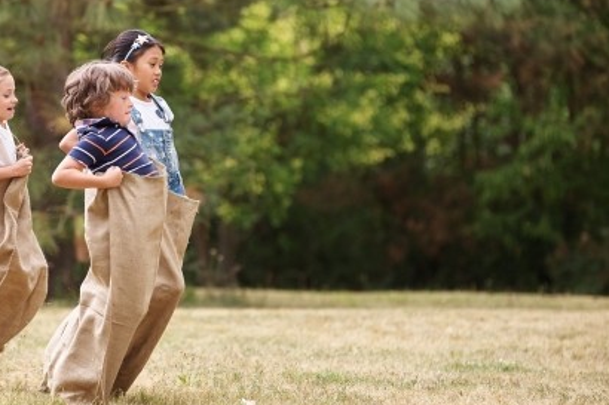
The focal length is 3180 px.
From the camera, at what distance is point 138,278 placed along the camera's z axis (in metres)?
14.2

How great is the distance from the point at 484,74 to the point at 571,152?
6.83ft

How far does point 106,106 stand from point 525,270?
41.1 metres

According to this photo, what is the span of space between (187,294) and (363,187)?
19240mm

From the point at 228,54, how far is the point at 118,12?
5.99 m

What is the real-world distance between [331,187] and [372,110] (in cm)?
276

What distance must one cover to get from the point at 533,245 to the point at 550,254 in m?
3.03

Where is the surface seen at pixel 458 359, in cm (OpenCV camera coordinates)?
(98, 100, 2028)

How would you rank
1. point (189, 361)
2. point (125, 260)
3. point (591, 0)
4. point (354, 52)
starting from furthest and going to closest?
point (354, 52)
point (591, 0)
point (189, 361)
point (125, 260)

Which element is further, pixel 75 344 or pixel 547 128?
pixel 547 128

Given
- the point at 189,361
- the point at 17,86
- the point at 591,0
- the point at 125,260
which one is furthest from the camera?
the point at 591,0

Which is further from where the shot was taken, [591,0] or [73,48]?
[591,0]

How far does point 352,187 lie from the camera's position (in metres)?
55.5

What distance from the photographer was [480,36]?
4456cm

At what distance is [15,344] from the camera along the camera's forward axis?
72.5 ft

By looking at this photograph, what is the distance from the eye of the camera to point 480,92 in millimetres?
52282

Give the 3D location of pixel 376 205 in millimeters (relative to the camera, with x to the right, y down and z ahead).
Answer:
(1275, 53, 56404)

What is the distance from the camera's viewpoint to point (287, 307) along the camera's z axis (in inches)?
1378

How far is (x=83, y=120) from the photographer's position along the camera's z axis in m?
14.8

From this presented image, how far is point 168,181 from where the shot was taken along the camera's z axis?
15593mm

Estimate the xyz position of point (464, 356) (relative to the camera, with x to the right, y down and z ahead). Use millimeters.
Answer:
(1040, 1007, 20765)

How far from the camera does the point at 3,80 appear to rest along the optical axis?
609 inches

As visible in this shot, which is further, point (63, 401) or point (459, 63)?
point (459, 63)
